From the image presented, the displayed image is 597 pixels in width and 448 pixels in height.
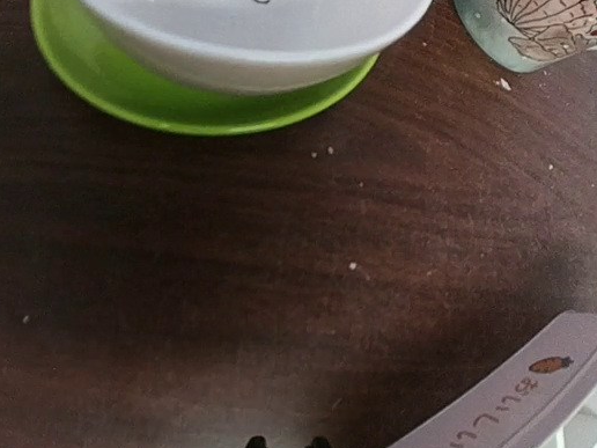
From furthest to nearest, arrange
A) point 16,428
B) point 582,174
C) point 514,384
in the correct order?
point 582,174
point 514,384
point 16,428

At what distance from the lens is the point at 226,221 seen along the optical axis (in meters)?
0.14

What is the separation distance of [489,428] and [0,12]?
28.1cm

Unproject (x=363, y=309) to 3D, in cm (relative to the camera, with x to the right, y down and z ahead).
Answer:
(2.7, 3.5, 15.5)

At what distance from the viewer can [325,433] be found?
14.5 cm

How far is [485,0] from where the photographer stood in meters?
0.17

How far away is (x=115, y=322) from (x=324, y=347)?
8.1cm

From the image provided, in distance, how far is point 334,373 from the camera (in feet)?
0.49

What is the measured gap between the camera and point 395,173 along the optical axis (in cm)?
16.6

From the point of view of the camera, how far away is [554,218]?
0.19 m

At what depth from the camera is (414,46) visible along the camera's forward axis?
0.18 metres

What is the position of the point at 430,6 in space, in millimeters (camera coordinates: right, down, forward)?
(73, -121, 185)

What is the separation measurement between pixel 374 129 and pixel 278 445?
13.9 centimetres

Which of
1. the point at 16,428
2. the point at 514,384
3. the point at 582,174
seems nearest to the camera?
the point at 16,428

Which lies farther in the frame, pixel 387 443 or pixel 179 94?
pixel 387 443

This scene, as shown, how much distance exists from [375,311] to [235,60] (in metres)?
0.11

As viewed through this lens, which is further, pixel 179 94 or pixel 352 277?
pixel 352 277

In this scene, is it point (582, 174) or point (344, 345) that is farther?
point (582, 174)

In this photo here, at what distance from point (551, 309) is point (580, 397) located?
7.8cm

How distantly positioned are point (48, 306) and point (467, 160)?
195 millimetres

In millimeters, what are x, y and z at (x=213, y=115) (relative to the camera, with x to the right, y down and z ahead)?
(-29, -38, 130)

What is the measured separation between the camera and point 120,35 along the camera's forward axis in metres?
0.08

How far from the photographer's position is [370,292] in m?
0.16
